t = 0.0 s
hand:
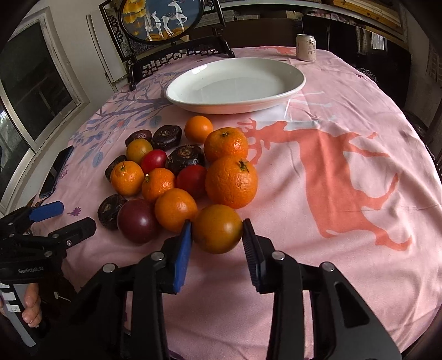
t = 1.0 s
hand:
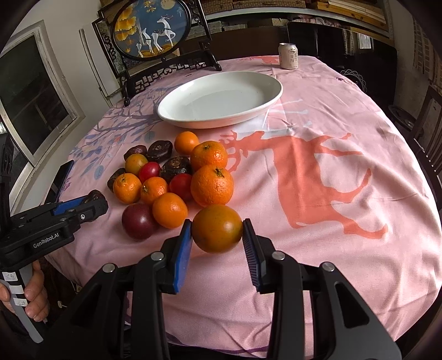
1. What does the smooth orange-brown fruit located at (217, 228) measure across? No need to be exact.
33 millimetres.
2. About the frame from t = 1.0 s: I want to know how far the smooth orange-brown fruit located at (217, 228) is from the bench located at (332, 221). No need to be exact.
115 millimetres.
